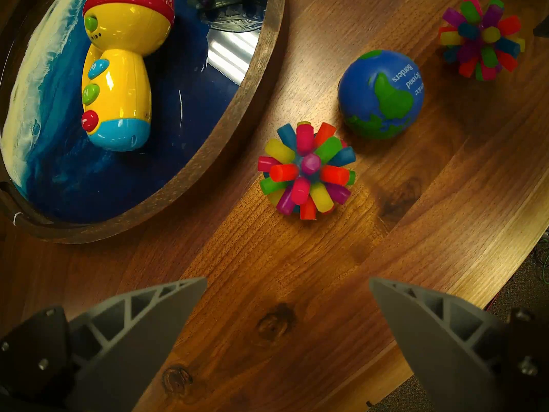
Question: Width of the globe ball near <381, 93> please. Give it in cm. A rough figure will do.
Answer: Roughly 6 cm.

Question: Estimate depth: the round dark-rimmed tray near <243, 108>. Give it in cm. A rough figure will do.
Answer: Roughly 18 cm.

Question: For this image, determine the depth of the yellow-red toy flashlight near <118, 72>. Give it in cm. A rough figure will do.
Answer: Roughly 17 cm.

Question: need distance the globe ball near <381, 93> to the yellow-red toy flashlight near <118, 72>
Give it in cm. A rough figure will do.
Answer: Roughly 19 cm.

